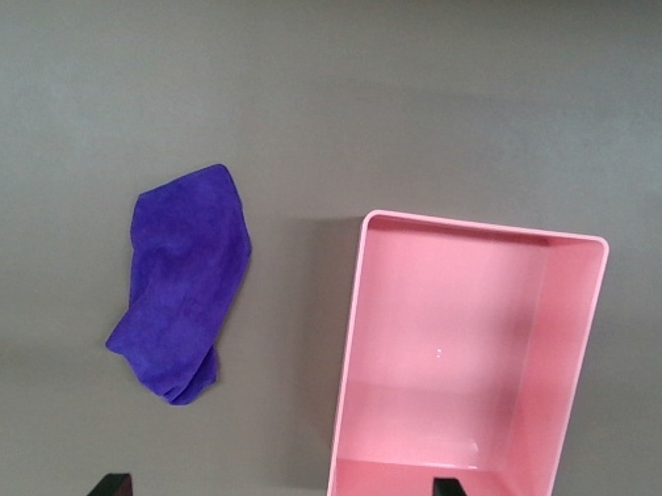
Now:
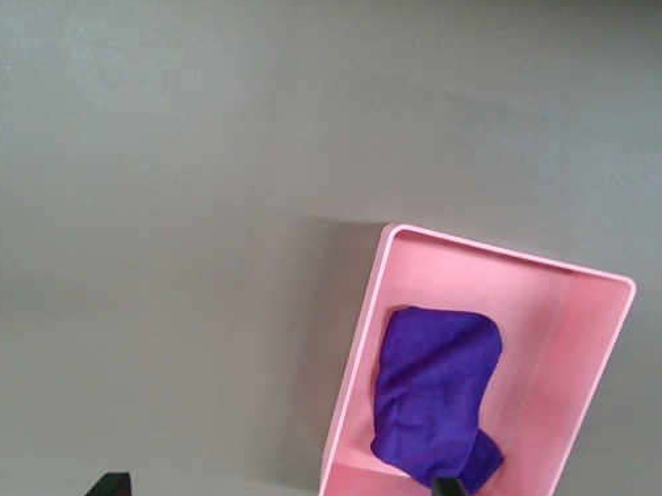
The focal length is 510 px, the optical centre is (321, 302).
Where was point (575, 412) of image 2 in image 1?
[569, 376]
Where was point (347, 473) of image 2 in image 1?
[356, 466]
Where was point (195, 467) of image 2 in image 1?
[206, 477]
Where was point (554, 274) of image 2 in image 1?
[533, 247]
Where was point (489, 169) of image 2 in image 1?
[455, 153]
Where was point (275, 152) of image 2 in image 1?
[249, 161]
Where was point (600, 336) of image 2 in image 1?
[582, 298]
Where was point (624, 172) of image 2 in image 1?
[586, 141]
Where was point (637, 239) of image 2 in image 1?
[608, 204]
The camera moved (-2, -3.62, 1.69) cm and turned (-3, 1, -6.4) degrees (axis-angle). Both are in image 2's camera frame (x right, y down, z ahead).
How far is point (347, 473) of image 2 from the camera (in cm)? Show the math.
Same point in image 1: (356, 466)
Lens distortion: small
With the camera's turn undone = (356, 466) rotated by (3, -1, 6.4) degrees = (330, 439)
Disparity in y = 439 - 473 = -34 px
Pixels from centre = 439 - 302 = 137 px
Depth = (focal length × move down - pixels from centre × move ahead) / disparity = (510 × (-3.62) - 137 × 1.69) / (-34) = (-1846.2 - 231.53) / (-34) = -2077.73 / (-34) = 61.1 cm
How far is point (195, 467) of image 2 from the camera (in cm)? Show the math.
Same point in image 1: (206, 477)
Lens distortion: small
With the camera's turn undone = (206, 477) rotated by (3, -1, 6.4) degrees = (181, 434)
Disparity in y = 434 - 467 = -33 px
Pixels from centre = 434 - 302 = 132 px
Depth = (focal length × move down - pixels from centre × move ahead) / disparity = (510 × (-3.62) - 132 × 1.69) / (-33) = (-1846.2 - 223.08) / (-33) = -2069.28 / (-33) = 62.7 cm
